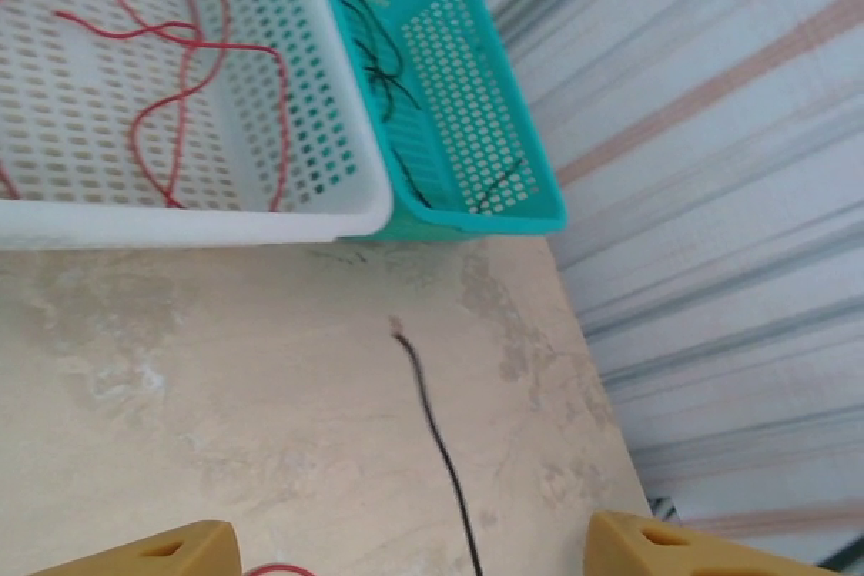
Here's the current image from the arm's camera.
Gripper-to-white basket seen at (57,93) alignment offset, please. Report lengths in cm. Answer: Correction is 21.3 cm to the left and 5.8 cm up.
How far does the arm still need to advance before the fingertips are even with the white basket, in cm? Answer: Around 29.4 cm forward.
